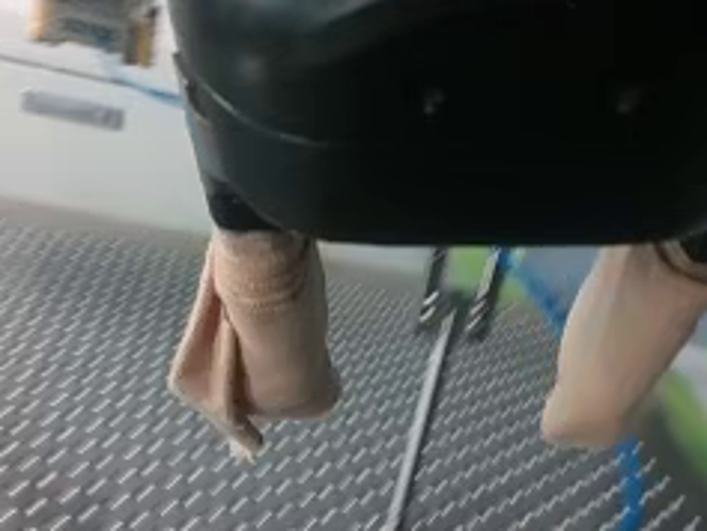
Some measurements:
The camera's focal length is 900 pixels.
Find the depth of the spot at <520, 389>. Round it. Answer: That's 58 cm.
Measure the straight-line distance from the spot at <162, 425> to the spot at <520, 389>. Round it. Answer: Looks like 24 cm.
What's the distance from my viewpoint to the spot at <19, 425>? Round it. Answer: About 42 cm.
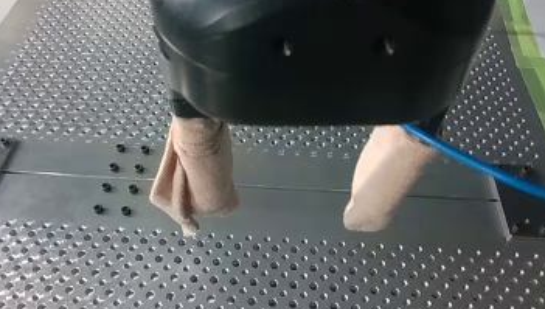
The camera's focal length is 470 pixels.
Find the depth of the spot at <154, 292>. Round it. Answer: That's 46 cm.
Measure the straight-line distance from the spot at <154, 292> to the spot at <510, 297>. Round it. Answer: Looks like 35 cm.
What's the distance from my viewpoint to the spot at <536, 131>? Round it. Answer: About 61 cm.
